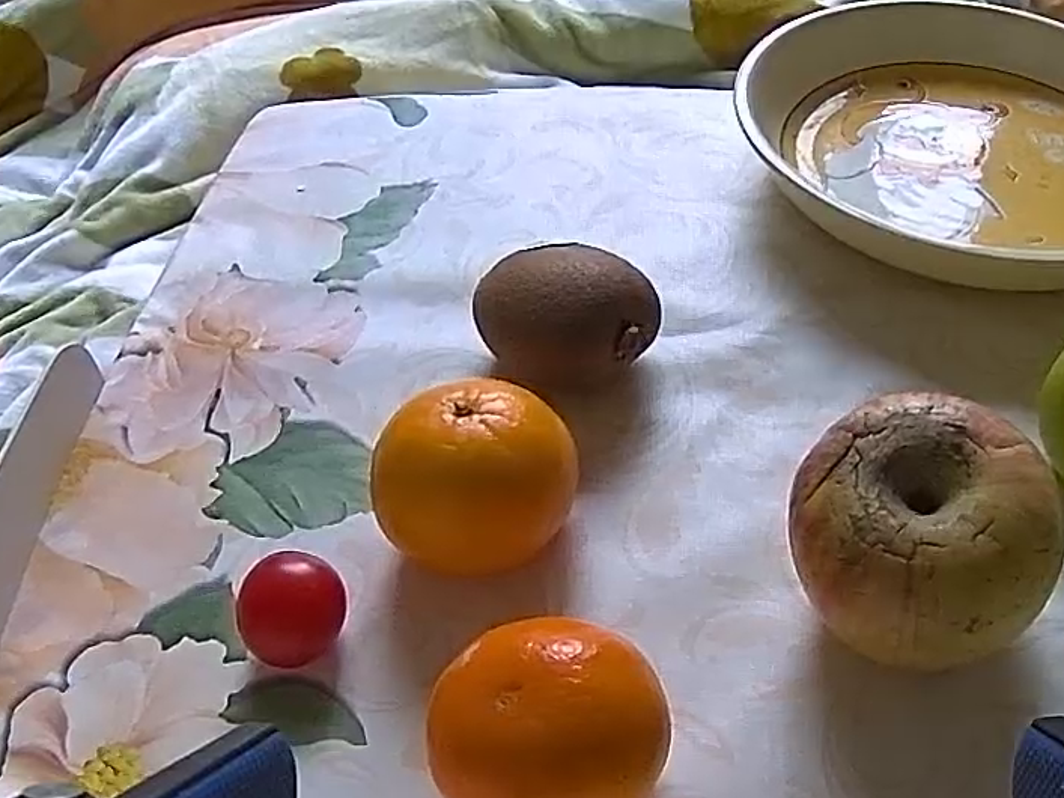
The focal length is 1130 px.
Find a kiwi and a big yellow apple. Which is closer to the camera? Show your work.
Kiwi: at (568, 315), depth ≈ 34.2 cm
Big yellow apple: at (926, 527), depth ≈ 26.0 cm
Comparison: 26.0 < 34.2
Closer to the camera: big yellow apple
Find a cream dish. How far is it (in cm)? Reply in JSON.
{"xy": [971, 148], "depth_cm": 44.6}
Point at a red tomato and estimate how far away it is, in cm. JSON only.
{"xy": [291, 609], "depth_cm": 29.1}
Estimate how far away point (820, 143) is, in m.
0.447
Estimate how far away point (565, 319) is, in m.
0.342
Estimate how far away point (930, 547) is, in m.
0.258
